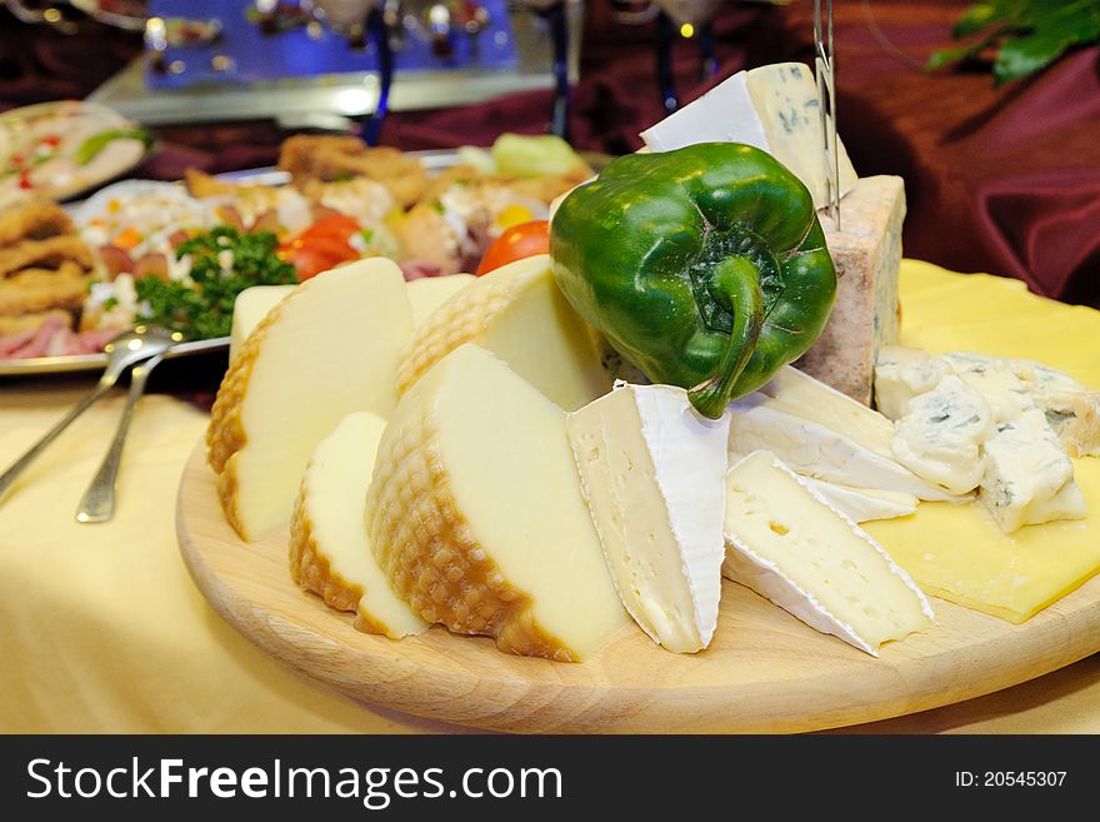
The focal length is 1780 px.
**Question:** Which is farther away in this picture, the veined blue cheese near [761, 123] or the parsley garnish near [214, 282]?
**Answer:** parsley garnish

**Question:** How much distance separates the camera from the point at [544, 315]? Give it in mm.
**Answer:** 629

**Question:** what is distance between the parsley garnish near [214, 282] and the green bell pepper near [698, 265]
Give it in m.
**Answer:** 0.287

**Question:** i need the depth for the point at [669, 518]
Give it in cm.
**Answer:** 54.4

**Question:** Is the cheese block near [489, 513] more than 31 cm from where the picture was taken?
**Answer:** Yes.

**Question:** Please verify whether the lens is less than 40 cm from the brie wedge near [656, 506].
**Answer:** No.

